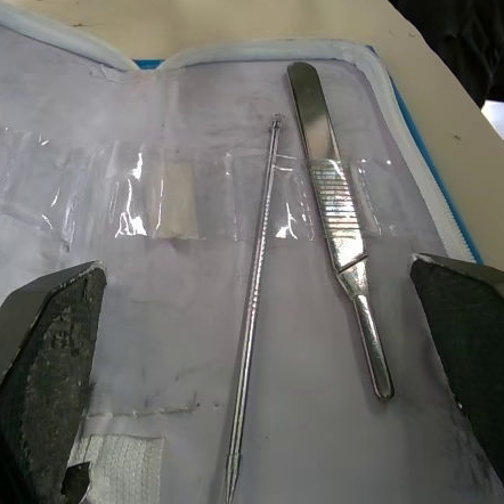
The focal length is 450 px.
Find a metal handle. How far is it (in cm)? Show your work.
Location: (371, 339)
Opposite edges: (357, 296), (386, 398)
Size in the image = sqrt((386 - 357)**2 + (398 - 296)**2) = 106 px
Actual size ~ 2.2 cm
Distance = focal length * actual size / size in the image = 450 * 2.2 / 106 = 9.3 cm
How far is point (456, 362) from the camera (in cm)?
8.0
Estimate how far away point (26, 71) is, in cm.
15.5
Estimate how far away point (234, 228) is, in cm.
11.2
